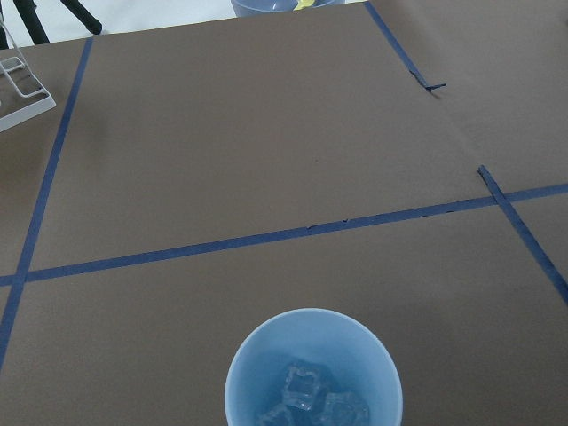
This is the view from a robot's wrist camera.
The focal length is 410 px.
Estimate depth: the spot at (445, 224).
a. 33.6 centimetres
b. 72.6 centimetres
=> a
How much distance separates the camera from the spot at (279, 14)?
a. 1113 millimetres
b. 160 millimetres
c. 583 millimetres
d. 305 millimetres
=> c
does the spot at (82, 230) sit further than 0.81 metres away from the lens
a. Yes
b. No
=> b
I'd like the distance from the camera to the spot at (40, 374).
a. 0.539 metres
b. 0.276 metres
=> b
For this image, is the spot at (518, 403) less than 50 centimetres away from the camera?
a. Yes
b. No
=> a
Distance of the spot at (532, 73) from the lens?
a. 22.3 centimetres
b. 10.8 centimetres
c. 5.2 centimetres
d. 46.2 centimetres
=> d
